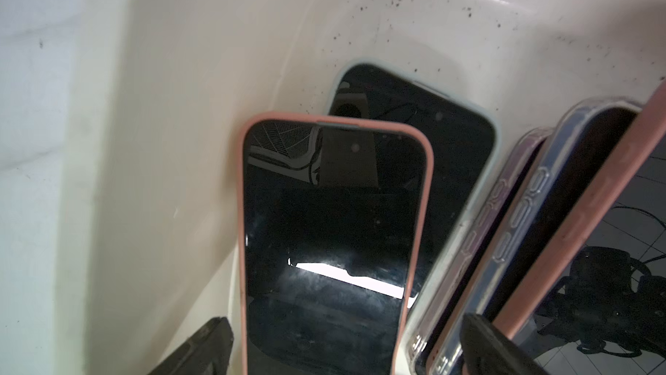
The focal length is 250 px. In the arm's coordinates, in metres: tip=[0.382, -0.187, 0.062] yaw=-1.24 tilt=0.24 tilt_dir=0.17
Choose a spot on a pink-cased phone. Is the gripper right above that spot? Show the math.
Pink-cased phone: at (333, 253)
Spot straight below the gripper: (334, 287)
Offset right in the picture ~ -0.001 m
Offset up in the picture ~ 0.016 m
Picture right, in the arm's axes = (cos(yaw), sin(yaw)) = (cos(-1.24), sin(-1.24)) = (0.325, -0.946)
Picture up, in the arm's axes = (-sin(yaw), cos(yaw)) = (0.946, 0.325)
Move = offset right * picture right + offset up * picture up = -0.001 * (0.325, -0.946) + 0.016 * (0.946, 0.325) = (0.015, 0.006) m
New position = tip + move = (0.382, -0.187) + (0.015, 0.006) = (0.397, -0.181) m
Distance to move = sqrt(0.015**2 + 0.006**2) = 0.016 m
Lined up (within 0.02 m)? 0.016 < 0.02, so yes
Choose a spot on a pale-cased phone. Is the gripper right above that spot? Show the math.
Pale-cased phone: at (450, 148)
Spot straight below the gripper: (334, 287)
Offset right in the picture ~ 0.051 m
Offset up in the picture ~ 0.061 m
Picture right, in the arm's axes = (cos(yaw), sin(yaw)) = (cos(-1.24), sin(-1.24)) = (0.325, -0.946)
Picture up, in the arm's axes = (-sin(yaw), cos(yaw)) = (0.946, 0.325)
Move = offset right * picture right + offset up * picture up = 0.051 * (0.325, -0.946) + 0.061 * (0.946, 0.325) = (0.074, -0.028) m
New position = tip + move = (0.382, -0.187) + (0.074, -0.028) = (0.456, -0.215) m
Distance to move = sqrt(0.074**2 + (-0.028)**2) = 0.079 m
Lined up (within 0.02 m)? 0.079 >= 0.02, so no
